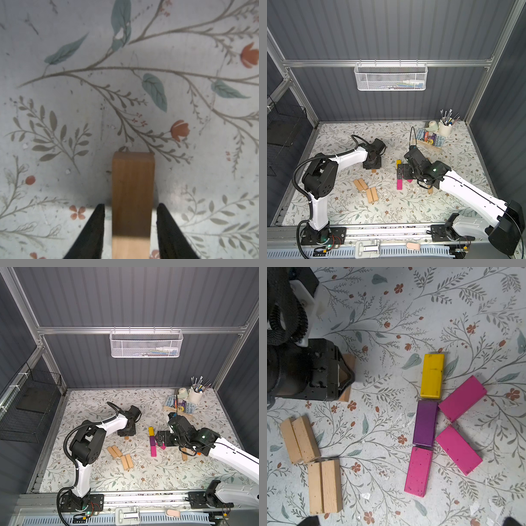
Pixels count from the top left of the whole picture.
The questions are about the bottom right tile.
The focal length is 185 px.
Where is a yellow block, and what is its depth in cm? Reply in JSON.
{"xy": [432, 375], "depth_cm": 26.5}
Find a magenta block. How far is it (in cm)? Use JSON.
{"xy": [418, 470], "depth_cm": 25.5}
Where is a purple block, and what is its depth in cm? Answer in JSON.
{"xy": [425, 422], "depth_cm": 26.1}
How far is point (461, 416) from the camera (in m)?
0.26
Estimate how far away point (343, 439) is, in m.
0.31
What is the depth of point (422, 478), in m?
0.25
